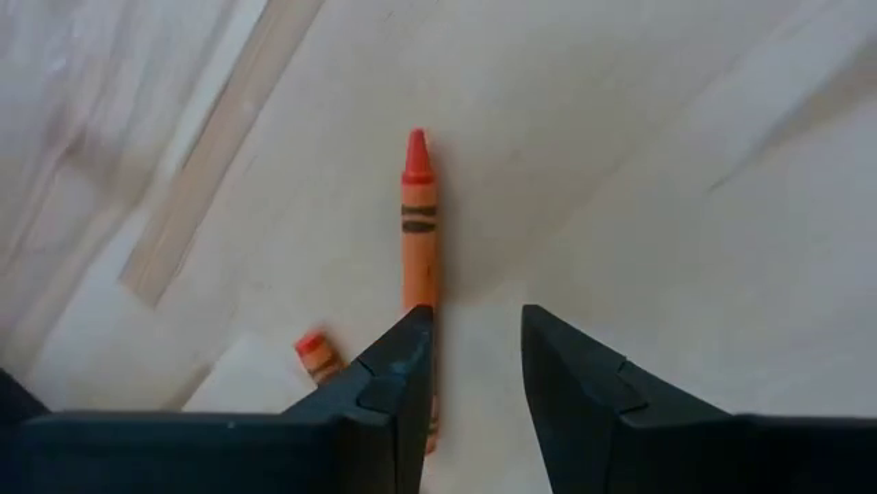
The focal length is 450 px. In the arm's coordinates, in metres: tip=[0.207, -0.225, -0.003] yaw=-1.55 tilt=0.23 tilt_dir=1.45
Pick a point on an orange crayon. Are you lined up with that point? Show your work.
Orange crayon: at (417, 235)
Going straight down, the gripper lands at: (488, 310)
Error right in the image ~ -0.018 m
Error up in the image ~ 0.021 m
Image right, in the arm's axes = (cos(yaw), sin(yaw)) = (cos(-1.55), sin(-1.55)) = (0.021, -1.000)
Image up, in the arm's axes = (-sin(yaw), cos(yaw)) = (1.000, 0.021)
Move = error right * image right + error up * image up = -0.018 * (0.021, -1.000) + 0.021 * (1.000, 0.021) = (0.021, 0.018) m
New position = tip + move = (0.207, -0.225) + (0.021, 0.018) = (0.228, -0.207) m
Distance to move = sqrt(0.021**2 + 0.018**2) = 0.028 m
Lined up (within 0.02 m)? 0.028 >= 0.02, so no
